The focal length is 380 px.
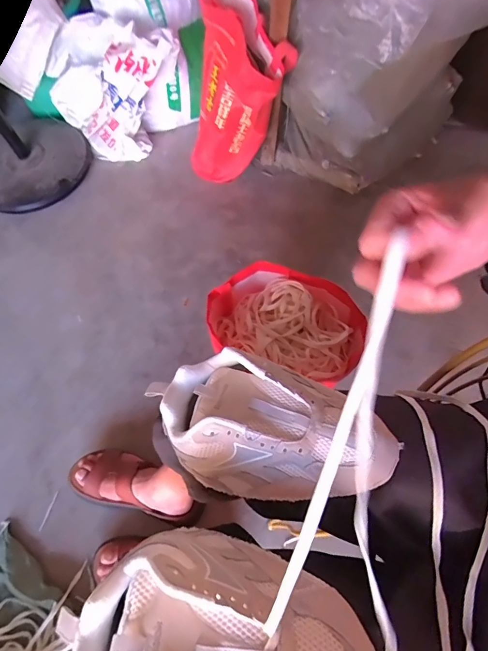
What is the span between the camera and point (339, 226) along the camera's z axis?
1181 mm

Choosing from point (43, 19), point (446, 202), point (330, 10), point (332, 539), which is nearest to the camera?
point (446, 202)

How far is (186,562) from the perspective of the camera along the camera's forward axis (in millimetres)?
286

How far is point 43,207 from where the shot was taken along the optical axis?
1138 millimetres

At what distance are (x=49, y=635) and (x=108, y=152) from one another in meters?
1.260

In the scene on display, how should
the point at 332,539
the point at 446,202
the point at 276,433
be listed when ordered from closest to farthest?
the point at 446,202 → the point at 276,433 → the point at 332,539

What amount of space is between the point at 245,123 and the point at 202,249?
0.356 meters

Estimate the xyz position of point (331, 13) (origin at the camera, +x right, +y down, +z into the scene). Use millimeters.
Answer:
(191, -684, 850)

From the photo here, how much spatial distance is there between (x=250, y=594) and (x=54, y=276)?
0.997 m

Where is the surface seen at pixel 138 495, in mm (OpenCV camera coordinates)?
(-198, 317, 696)

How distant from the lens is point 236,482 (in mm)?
374

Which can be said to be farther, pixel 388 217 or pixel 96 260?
pixel 96 260

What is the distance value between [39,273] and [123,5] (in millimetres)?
746

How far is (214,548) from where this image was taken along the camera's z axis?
31.7cm

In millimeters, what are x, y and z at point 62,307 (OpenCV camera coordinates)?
(-495, -48, 1026)

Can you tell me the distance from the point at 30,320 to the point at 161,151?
0.698 metres

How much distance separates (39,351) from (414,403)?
86.5 cm

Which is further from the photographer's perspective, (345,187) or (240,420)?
(345,187)

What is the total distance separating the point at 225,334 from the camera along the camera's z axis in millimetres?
712

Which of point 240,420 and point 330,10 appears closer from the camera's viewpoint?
point 240,420

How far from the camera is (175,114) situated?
1.257 metres

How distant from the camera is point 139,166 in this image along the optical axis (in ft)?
4.076

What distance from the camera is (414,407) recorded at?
41.3cm
